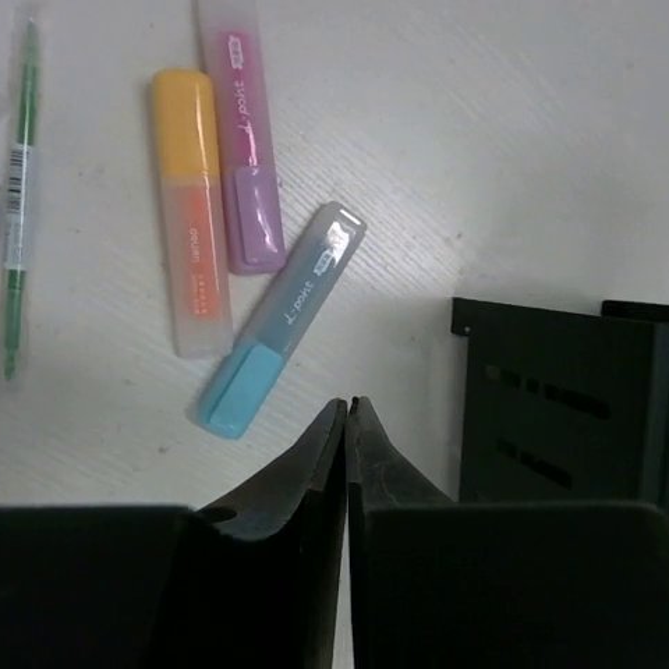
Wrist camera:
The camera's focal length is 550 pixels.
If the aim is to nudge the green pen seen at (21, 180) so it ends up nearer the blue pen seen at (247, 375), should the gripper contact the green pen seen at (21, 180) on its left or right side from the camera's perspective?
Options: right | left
left
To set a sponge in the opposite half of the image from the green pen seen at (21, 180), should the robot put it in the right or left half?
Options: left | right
right
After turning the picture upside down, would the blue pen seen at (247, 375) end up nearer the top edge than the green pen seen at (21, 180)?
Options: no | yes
yes
